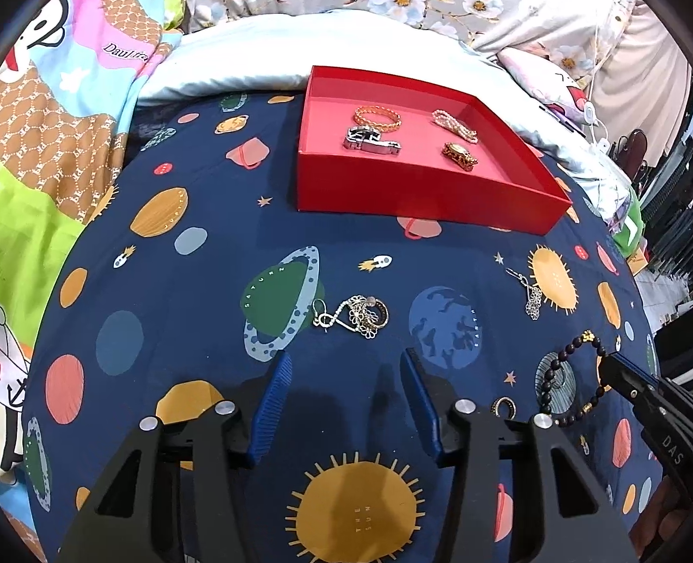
Q1. Is the gold watch at column 459, row 155 set back farther from the camera than the silver flower earring at column 533, row 305?
A1. Yes.

Q2. Determine whether the surface at column 370, row 214 or the silver watch at column 371, row 141 is closer to the camera. Tell me briefly.
A2. The surface at column 370, row 214 is nearer the lens.

Q3. Tell me the distance between the silver flower earring at column 533, row 305 and the silver watch at column 371, row 141. Roughly is fine. Tell me briefly.
A3. That's roughly 201 mm.

Q4. Work out how far the surface at column 223, row 230 is from the camera's viewpoint. Roughly is fine. Tell me briefly.
A4. Somewhere near 171 mm.

Q5. Depth check: which is nearer the camera, the surface at column 455, row 377 or the surface at column 449, row 192? Tell me briefly.
A5. That would be the surface at column 455, row 377.

Q6. Looking at this photo, what's the depth of the surface at column 407, row 257? Roughly is fine. Tell me briefly.
A6. I'd say 178 mm.

